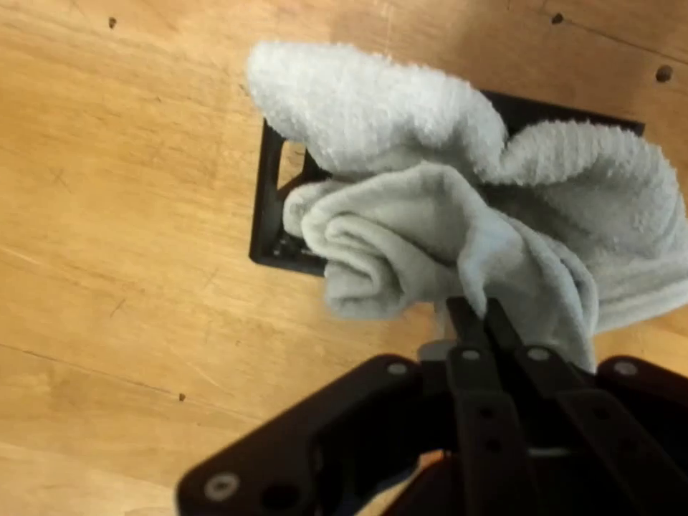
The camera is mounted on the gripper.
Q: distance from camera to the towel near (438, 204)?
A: approx. 6.9 inches
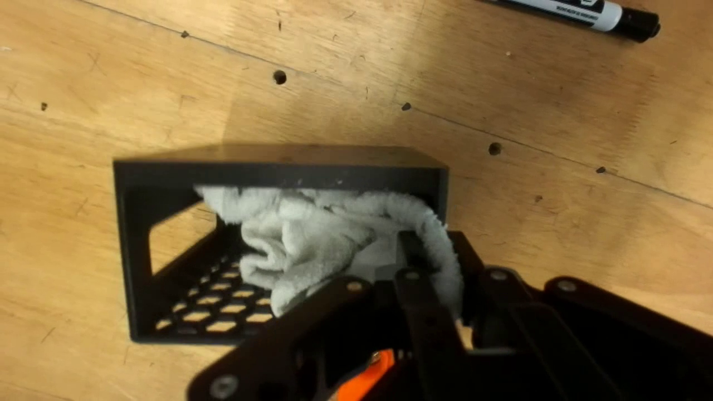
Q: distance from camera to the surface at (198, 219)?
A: approx. 11.9 inches
